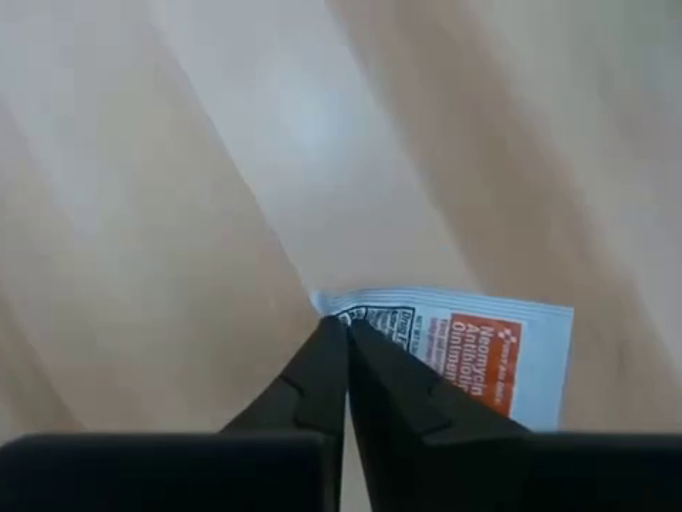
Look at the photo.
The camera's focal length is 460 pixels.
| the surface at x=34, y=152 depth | 0.112 m |
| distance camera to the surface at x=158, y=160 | 0.119 m |
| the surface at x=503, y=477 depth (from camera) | 0.040 m |
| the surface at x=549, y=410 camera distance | 0.136 m |
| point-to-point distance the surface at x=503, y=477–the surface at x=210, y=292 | 0.095 m |
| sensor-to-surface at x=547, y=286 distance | 0.142 m |
